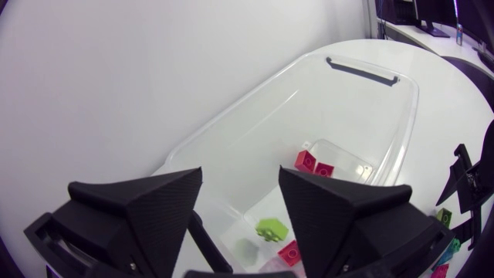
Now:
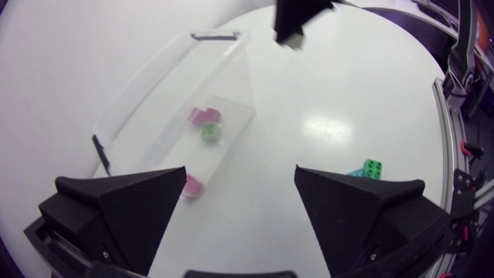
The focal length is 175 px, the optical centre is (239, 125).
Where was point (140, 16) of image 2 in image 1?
[231, 17]
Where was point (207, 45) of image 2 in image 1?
[345, 76]
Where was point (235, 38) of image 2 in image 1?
[394, 82]
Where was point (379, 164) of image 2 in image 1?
out of view
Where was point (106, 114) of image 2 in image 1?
[193, 143]
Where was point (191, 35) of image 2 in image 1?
[326, 58]
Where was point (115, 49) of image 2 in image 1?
[196, 47]
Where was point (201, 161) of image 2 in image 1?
hidden
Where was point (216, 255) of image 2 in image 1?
out of view
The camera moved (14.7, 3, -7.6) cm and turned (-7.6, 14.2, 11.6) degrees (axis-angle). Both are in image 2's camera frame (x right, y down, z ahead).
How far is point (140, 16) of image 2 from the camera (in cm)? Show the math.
In image 1: (231, 17)
Lens distortion: too large to triangulate
Depth by eye ~ 44.0 cm
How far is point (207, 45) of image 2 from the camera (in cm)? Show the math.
In image 1: (345, 76)
Lens distortion: too large to triangulate
Depth by eye ~ 32.4 cm
